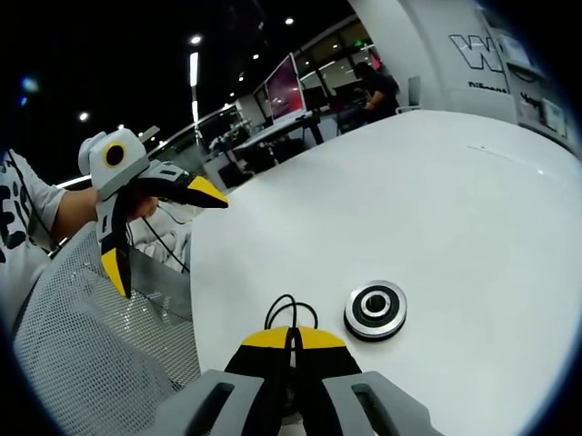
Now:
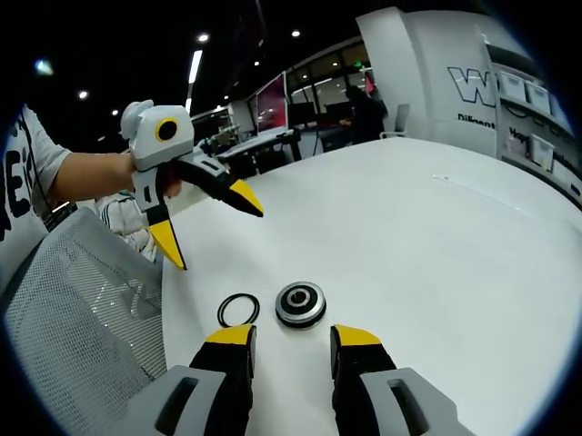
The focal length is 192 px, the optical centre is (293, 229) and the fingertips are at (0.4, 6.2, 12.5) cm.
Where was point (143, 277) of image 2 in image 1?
[167, 288]
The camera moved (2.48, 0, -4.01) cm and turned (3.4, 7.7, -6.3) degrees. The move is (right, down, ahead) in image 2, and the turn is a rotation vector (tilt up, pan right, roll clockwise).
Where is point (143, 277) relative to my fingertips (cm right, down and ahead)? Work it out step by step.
In image 1: (167, 288)
Lens distortion: too large to triangulate
Depth by eye ≈ 22.7 cm
Right of the camera ≈ -23.5 cm
Down from the camera ≈ 7.4 cm
From the fingertips = (right, down, depth) - fingertips = (-23.5, 7.4, 22.7) - (0.4, 6.2, 12.5) = (-23.9, 1.2, 10.2) cm
Is that point where the fingertips would close? no
